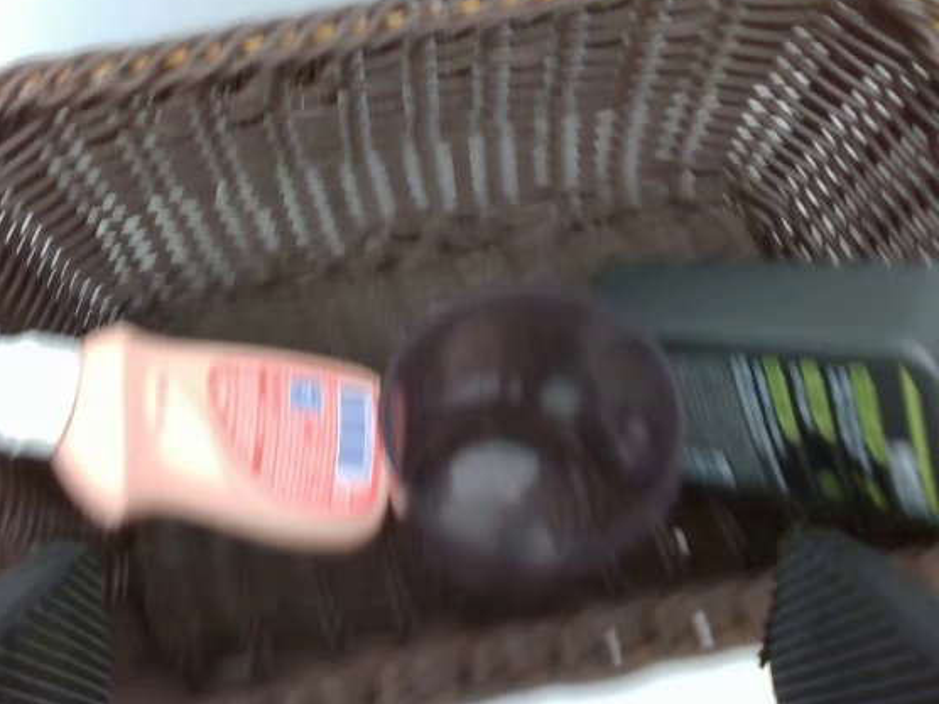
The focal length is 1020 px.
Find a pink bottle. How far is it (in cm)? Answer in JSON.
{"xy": [250, 443], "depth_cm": 27.6}
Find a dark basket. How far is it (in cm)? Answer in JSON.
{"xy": [303, 181], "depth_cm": 32.5}
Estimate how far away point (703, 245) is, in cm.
36.0
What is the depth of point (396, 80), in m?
0.299
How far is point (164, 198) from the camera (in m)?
0.320
